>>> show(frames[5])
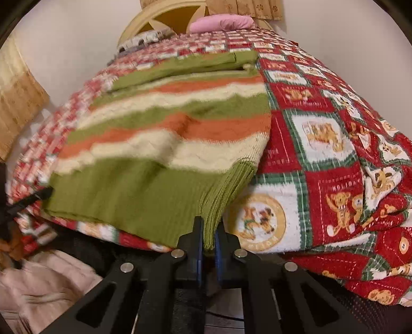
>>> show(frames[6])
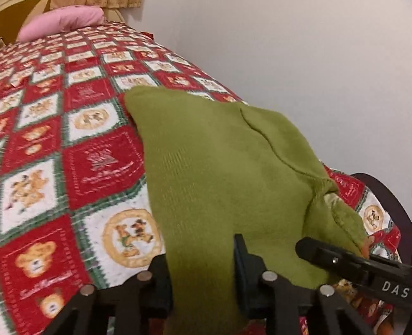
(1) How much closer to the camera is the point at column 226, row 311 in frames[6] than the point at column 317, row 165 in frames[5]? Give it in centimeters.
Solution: 7.1 cm
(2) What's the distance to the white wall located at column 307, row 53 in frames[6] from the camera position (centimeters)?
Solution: 88.8 cm
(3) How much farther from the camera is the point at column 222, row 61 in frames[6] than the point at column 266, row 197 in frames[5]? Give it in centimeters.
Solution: 128.5 cm
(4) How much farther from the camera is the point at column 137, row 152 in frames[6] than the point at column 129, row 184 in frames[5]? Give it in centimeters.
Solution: 4.5 cm
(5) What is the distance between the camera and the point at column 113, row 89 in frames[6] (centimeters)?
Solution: 29.4 cm
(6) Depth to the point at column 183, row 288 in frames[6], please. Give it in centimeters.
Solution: 7.6 cm
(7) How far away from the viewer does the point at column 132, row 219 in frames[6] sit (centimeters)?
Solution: 14.9 cm
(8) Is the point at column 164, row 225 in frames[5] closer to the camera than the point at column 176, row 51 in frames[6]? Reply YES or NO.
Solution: YES
